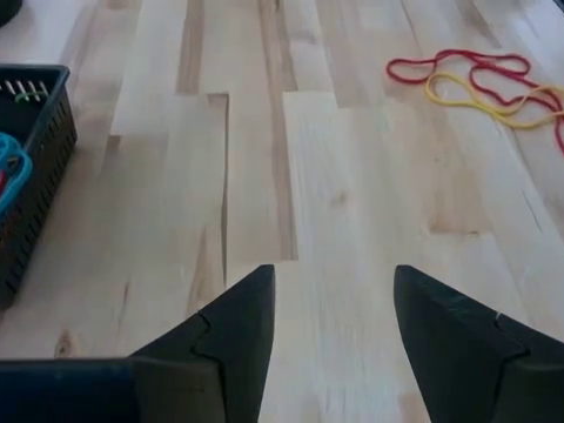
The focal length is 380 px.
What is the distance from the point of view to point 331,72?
33.2cm

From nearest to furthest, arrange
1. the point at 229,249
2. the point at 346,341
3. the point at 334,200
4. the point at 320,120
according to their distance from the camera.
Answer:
1. the point at 346,341
2. the point at 229,249
3. the point at 334,200
4. the point at 320,120

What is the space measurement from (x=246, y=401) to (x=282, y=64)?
31.1 centimetres

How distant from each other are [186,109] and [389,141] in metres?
0.16

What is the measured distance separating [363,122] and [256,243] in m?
0.14

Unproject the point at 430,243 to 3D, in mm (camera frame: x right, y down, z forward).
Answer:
(95, 21, 238)

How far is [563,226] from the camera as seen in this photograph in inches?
9.71

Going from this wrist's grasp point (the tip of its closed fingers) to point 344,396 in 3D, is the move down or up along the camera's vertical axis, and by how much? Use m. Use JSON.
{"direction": "down", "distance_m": 0.073}

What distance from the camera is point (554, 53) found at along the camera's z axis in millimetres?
356

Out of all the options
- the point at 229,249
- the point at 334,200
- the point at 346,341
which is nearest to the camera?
the point at 346,341

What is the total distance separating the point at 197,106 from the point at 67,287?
0.529 ft

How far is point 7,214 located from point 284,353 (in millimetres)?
156

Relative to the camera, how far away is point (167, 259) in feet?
0.76

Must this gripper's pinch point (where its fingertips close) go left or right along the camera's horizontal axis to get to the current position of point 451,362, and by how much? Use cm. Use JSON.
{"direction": "right", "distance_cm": 1.7}

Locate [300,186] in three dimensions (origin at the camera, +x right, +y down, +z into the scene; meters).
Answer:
(0.013, -0.017, 0.263)

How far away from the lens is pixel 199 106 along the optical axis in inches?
11.99

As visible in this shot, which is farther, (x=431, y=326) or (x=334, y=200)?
(x=334, y=200)

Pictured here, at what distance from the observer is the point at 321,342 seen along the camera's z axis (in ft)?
0.67

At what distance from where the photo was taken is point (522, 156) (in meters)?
0.28

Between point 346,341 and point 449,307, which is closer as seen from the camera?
point 449,307

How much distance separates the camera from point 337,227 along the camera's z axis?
0.803ft

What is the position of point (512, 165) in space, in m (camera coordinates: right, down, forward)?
(0.174, -0.035, 0.276)

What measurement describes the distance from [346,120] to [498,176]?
0.12m

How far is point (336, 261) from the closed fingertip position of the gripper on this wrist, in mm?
124

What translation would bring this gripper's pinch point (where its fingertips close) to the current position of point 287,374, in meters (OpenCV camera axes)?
(-0.013, 0.064, 0.087)

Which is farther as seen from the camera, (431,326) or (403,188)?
(403,188)

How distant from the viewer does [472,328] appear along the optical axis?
6.6 centimetres
